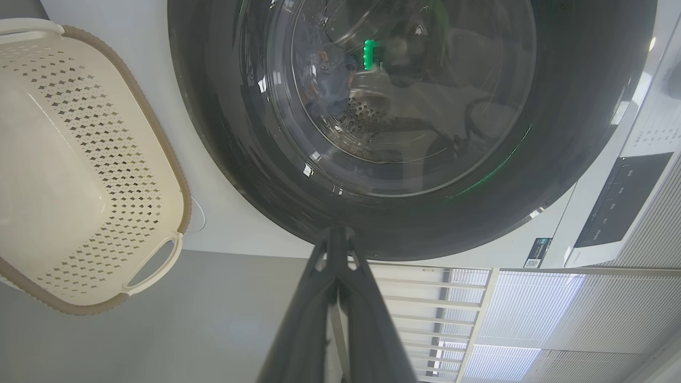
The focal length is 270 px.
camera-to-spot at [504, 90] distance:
28 cm
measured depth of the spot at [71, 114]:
36 cm
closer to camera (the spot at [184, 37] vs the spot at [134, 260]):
The spot at [184, 37]
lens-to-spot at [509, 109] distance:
29 cm
